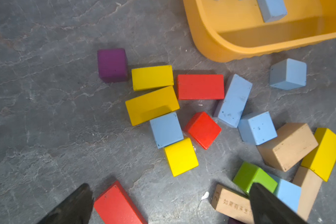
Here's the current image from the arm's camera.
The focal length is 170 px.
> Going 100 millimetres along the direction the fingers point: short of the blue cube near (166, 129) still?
no
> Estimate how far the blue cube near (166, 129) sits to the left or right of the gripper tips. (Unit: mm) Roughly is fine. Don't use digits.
left: four millimetres
